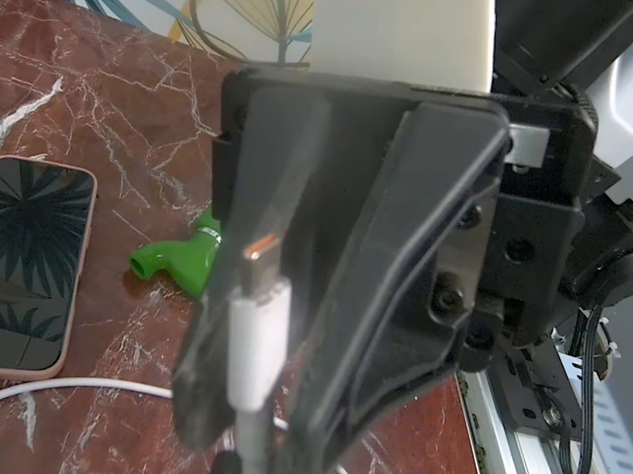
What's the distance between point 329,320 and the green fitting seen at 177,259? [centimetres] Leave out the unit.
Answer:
26.6
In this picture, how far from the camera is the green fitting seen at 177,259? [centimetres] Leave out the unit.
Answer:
33.0
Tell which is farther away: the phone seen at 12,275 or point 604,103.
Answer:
phone seen at 12,275
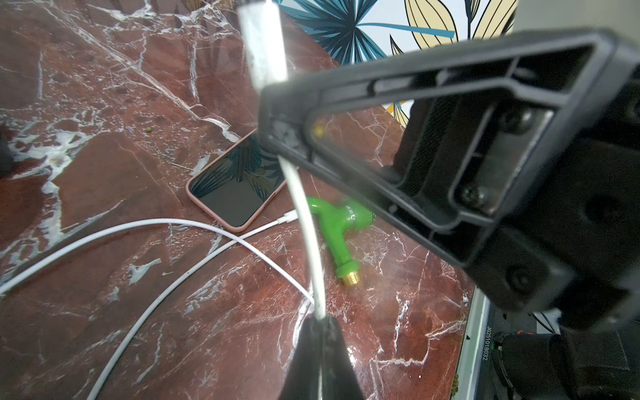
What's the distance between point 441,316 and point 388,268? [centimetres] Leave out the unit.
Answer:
8.7
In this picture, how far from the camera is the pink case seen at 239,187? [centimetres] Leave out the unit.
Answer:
25.0
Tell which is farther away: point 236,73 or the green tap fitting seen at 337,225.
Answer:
point 236,73
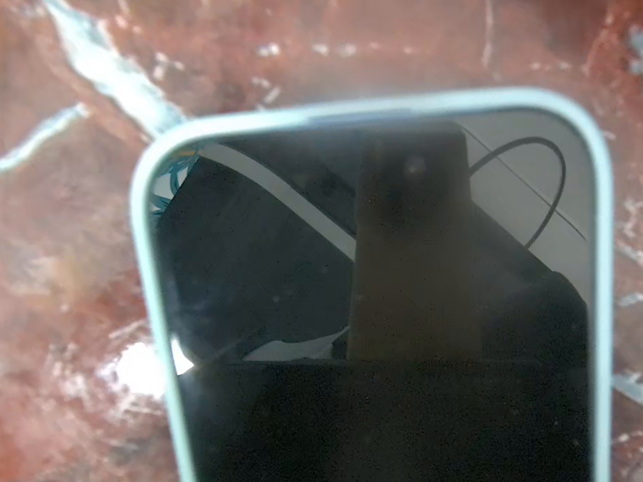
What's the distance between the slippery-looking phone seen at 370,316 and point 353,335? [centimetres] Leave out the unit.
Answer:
0.5
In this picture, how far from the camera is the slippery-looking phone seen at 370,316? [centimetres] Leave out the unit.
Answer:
8.4
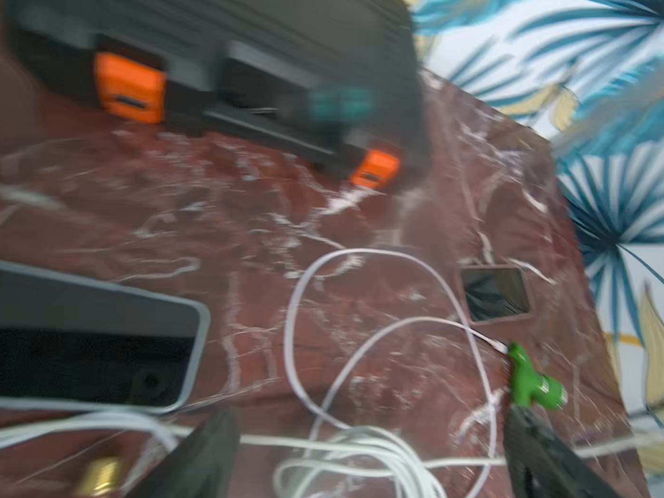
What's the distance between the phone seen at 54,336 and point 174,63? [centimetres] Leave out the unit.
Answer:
19.7
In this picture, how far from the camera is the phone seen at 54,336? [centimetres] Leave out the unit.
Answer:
23.7
